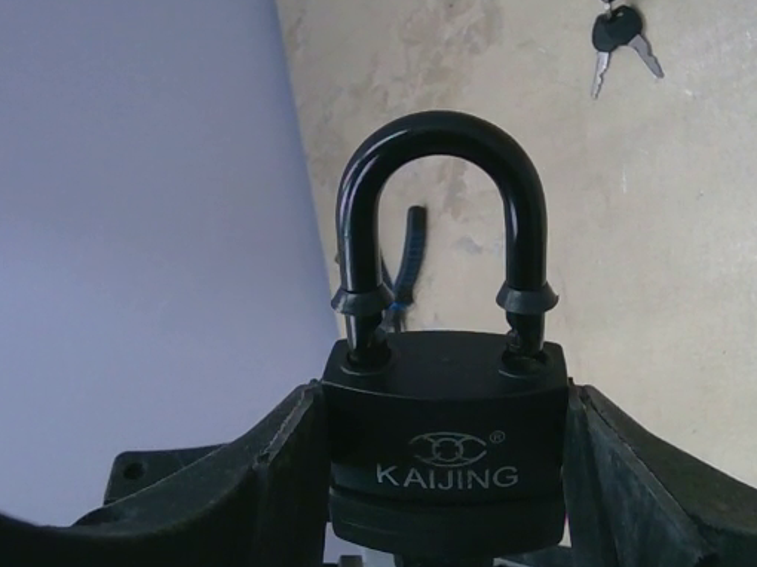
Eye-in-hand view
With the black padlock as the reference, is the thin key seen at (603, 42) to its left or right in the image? right
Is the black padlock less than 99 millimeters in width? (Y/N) Y
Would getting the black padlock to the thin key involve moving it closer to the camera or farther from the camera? farther
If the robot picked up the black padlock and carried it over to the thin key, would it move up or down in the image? up
